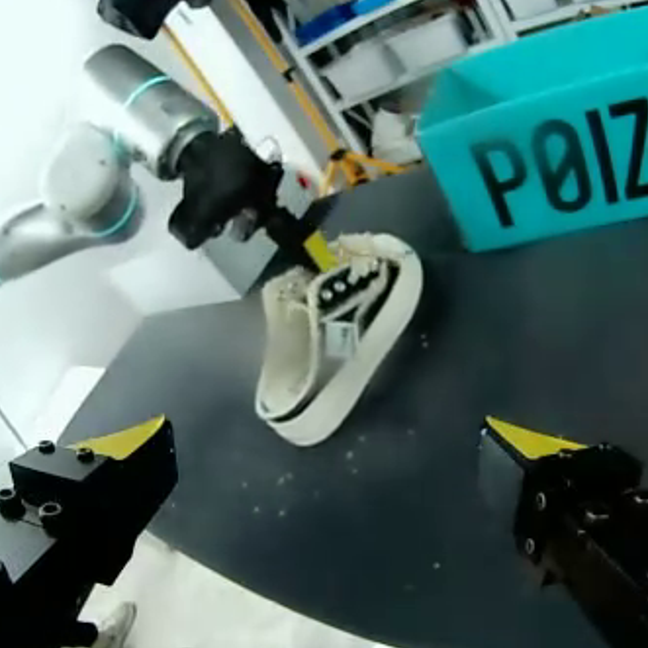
> Fingers open to 0.3m. Is the shoe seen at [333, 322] narrow enough for them?
Yep
> If the shoe were slid to the teal shoebox, which way would it move in the image, down or up?
Up
> Looking at the picture, would you say the teal shoebox is left or right of the shoe?
Right
